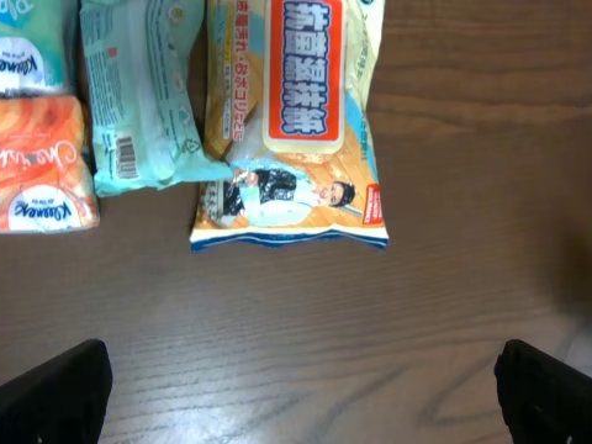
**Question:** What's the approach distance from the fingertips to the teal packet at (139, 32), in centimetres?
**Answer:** I'd say 16.7 centimetres.

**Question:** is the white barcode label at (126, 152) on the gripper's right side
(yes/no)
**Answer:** No.

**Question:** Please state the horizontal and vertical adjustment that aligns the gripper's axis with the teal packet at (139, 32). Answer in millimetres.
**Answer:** It's 86 millimetres to the left and 70 millimetres up.

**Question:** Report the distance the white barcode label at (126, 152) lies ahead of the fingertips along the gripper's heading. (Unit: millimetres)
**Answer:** It's 151 millimetres.

